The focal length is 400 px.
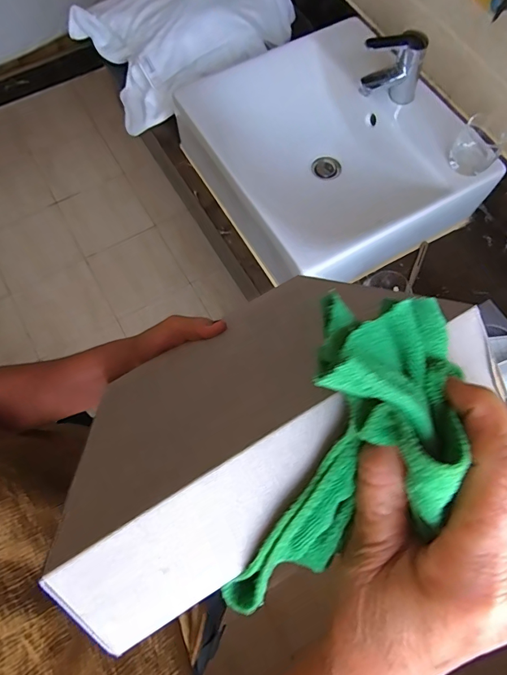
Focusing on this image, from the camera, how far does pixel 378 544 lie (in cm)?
16.2

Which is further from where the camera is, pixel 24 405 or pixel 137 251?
pixel 137 251

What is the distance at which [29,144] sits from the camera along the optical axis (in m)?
1.59

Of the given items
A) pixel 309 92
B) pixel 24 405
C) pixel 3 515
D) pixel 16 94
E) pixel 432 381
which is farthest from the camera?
pixel 16 94

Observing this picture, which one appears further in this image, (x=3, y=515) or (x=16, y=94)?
(x=16, y=94)

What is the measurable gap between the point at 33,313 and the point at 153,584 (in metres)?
1.47

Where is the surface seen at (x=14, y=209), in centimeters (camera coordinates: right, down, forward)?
(-89.6, -48.1, 152.0)

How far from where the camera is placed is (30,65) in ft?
5.29

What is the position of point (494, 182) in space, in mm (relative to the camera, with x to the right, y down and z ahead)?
(425, -274, 713)

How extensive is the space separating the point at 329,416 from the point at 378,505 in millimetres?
40

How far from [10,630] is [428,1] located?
1.08m

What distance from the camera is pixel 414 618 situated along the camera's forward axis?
0.477 feet

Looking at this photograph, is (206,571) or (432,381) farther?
(206,571)

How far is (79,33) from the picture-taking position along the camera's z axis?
93.7 centimetres

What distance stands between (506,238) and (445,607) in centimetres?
84.8

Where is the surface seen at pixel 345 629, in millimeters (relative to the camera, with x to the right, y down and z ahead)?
(39, 124, 170)

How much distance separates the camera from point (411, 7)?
2.727 feet

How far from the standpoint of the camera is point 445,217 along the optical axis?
743mm

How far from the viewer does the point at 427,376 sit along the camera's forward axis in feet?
0.53

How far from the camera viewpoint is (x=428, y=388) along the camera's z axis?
16.0 centimetres

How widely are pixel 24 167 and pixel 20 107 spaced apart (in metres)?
0.32

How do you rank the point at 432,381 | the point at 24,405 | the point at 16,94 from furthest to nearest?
the point at 16,94, the point at 24,405, the point at 432,381

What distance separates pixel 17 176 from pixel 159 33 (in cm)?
101.7
